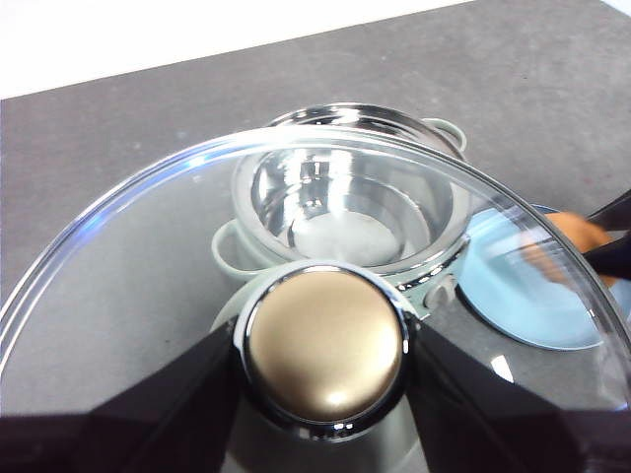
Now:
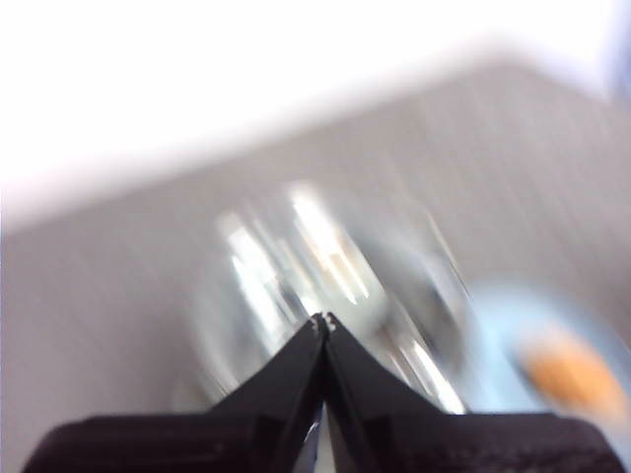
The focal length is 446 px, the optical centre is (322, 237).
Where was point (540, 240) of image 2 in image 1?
[567, 170]
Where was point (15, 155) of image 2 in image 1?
[76, 34]
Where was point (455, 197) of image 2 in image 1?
[491, 123]
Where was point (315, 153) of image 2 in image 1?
[359, 67]
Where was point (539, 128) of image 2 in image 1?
[587, 67]
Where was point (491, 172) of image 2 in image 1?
[530, 103]
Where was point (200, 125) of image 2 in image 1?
[249, 29]
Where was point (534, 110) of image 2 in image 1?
[585, 49]
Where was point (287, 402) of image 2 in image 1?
on the gripper
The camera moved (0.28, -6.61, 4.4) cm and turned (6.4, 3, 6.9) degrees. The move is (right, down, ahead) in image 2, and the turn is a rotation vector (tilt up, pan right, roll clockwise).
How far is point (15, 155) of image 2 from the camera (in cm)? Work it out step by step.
Same point in image 1: (76, 34)
Lens distortion: small
With the camera's turn undone = (76, 34) rotated by (-6.4, -3, -6.9) degrees = (36, 118)
Disparity in y = 118 - 155 = -37 px
Pixels from centre = 118 - 237 = -119 px
Depth = (focal length · move down - pixels from centre · move ahead) / disparity = (446 · (-6.61) - (-119) · 4.4) / (-37) = (-2948.06 - (-523.6)) / (-37) = -2424.46 / (-37) = 65.5 cm
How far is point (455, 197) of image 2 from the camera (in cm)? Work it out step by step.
Same point in image 1: (491, 123)
Lens distortion: small
With the camera's turn undone = (491, 123) rotated by (-6.4, -3, -6.9) degrees = (450, 159)
Disparity in y = 159 - 197 = -38 px
Pixels from centre = 159 - 237 = -78 px
Depth = (focal length · move down - pixels from centre · move ahead) / disparity = (446 · (-6.61) - (-78) · 4.4) / (-38) = (-2948.06 - (-343.2)) / (-38) = -2604.86 / (-38) = 68.5 cm
